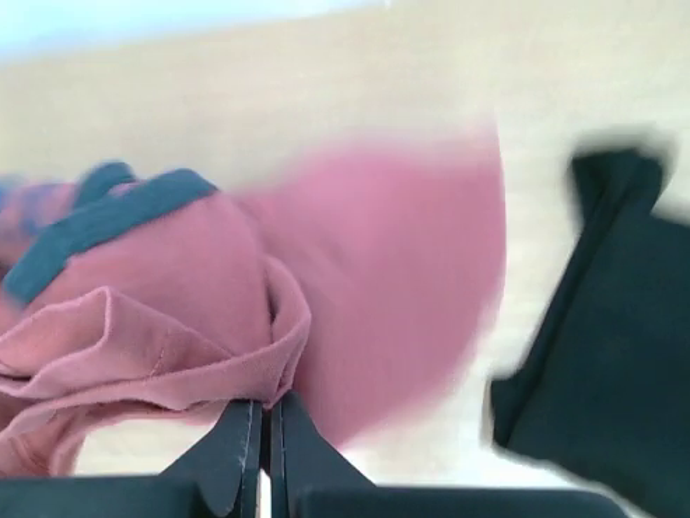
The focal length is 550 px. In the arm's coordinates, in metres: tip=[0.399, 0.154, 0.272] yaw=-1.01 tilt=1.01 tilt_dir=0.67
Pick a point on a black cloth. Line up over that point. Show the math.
Black cloth: at (613, 399)
Going straight down, the gripper lands at: (332, 403)
Error right in the image: about 0.181 m
Error up in the image: about 0.003 m
Image right, in the arm's axes = (cos(yaw), sin(yaw)) = (cos(-1.01), sin(-1.01)) = (0.532, -0.847)
Image up, in the arm's axes = (-sin(yaw), cos(yaw)) = (0.847, 0.532)
Move = error right * image right + error up * image up = 0.181 * (0.532, -0.847) + 0.003 * (0.847, 0.532) = (0.099, -0.152) m
New position = tip + move = (0.399, 0.154) + (0.099, -0.152) = (0.498, 0.002) m
Length of the move = sqrt(0.099^2 + (-0.152)^2) = 0.181 m
Lined up to begin with (within 0.02 m)? 0.181 >= 0.02, so no
